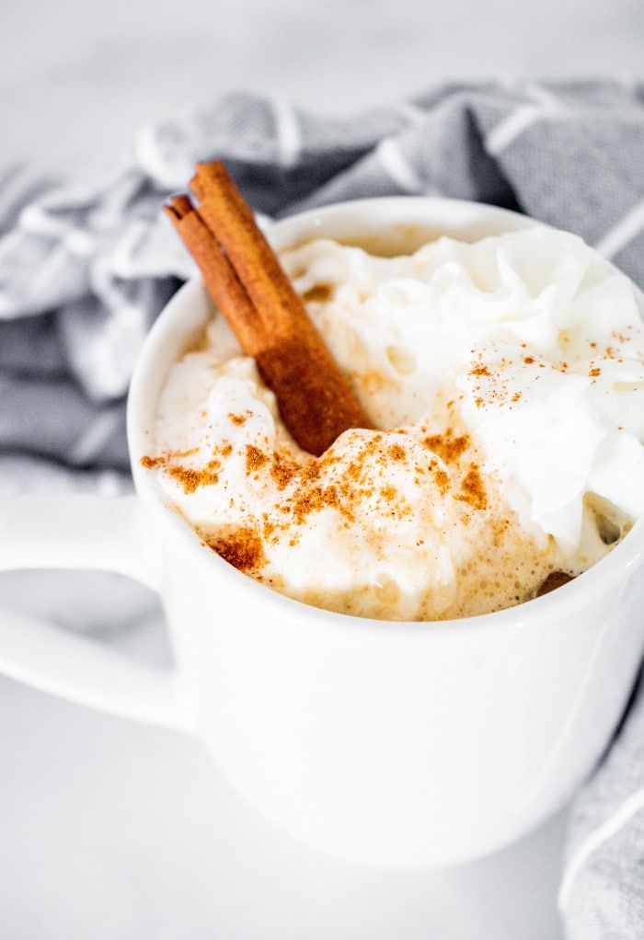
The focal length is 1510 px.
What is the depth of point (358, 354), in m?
0.239
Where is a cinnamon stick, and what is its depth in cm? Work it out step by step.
Location: (264, 310)
Opposite edges: (194, 177), (335, 437)
Size in the image = √((335 − 194)² + (437 − 177)²) = 296 px
Real size ≈ 4.6 cm
Distance from the camera = focal length × real size / size in the image = 1510 × 4.6 / 296 = 23.5 cm
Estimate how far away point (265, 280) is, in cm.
23.6
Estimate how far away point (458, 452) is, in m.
0.216
